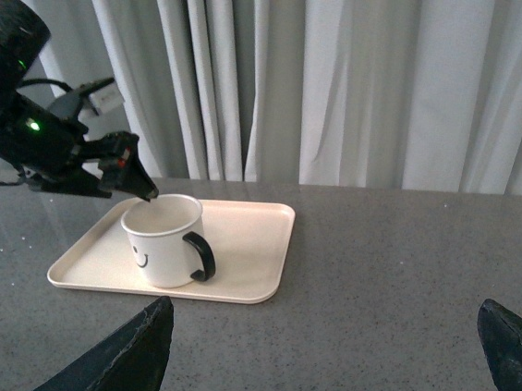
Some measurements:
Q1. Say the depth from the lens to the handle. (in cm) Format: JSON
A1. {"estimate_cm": 42.4}

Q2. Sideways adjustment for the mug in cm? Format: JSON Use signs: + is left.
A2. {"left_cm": 15.3}

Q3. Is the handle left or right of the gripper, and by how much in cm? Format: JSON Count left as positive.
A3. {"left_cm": 12.9}

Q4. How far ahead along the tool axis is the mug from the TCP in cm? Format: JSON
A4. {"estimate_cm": 28.0}

